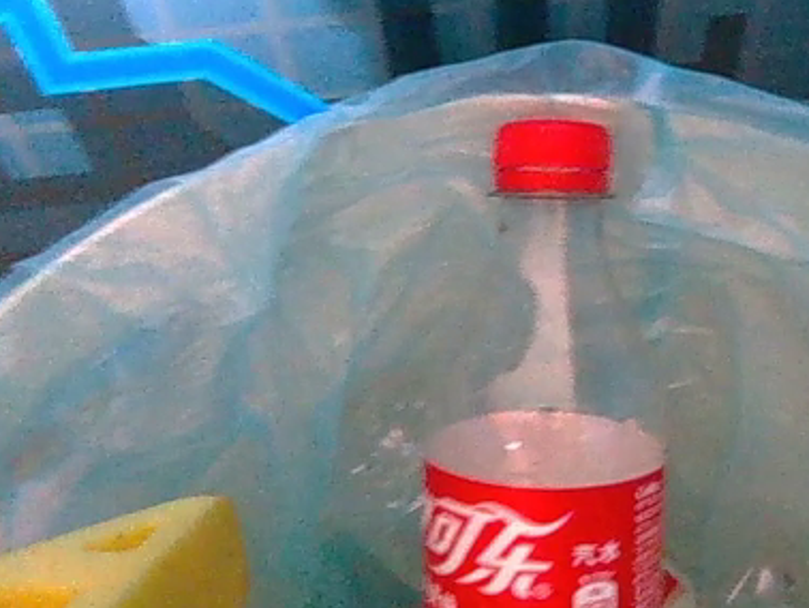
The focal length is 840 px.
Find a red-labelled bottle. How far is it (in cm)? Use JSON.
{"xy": [546, 469], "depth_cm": 19.0}
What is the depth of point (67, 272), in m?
0.185
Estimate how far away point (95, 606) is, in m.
0.066
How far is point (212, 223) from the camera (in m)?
0.198
